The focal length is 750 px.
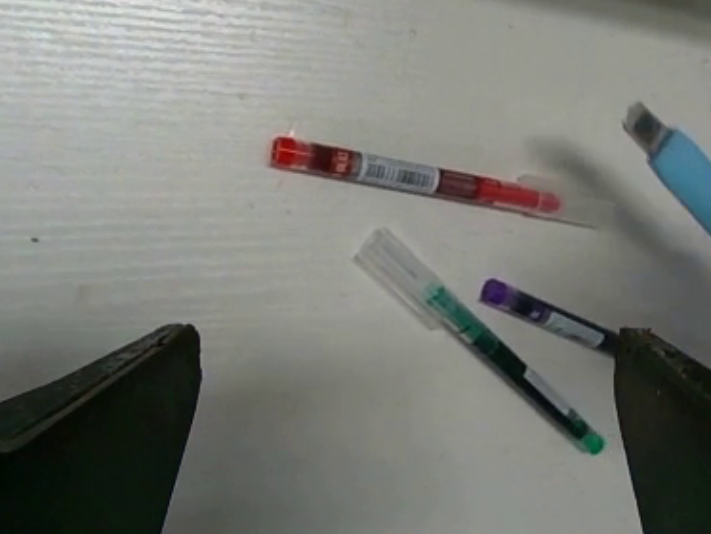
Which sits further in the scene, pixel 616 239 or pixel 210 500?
pixel 616 239

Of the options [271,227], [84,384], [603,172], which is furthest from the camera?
[603,172]

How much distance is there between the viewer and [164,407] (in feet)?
0.448

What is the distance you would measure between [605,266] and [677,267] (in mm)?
43

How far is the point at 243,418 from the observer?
0.843 feet

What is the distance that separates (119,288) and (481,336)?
0.129 metres

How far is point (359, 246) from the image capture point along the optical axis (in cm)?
26.4

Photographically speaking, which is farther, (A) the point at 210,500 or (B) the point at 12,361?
(A) the point at 210,500

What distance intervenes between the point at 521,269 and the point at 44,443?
222 millimetres

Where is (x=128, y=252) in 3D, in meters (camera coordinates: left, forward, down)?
(0.069, 0.235, -0.004)

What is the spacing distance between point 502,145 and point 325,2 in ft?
0.276

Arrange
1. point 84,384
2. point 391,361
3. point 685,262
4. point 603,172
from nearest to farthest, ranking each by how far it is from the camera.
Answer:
point 84,384, point 391,361, point 603,172, point 685,262

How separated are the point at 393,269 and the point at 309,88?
0.225 ft

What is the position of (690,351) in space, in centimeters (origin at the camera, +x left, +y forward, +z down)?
(-15.6, 33.5, 4.0)

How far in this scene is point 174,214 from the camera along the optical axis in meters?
0.239

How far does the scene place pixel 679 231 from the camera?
0.320 meters

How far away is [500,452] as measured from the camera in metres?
0.300

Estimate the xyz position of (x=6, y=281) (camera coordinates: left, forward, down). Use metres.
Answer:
(0.099, 0.224, 0.004)

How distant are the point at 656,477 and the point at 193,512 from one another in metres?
0.178

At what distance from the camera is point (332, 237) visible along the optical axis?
25.9cm

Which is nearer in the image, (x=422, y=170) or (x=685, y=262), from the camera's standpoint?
(x=422, y=170)

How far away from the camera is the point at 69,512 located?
4.03 inches

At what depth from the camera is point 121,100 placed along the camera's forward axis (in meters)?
0.228
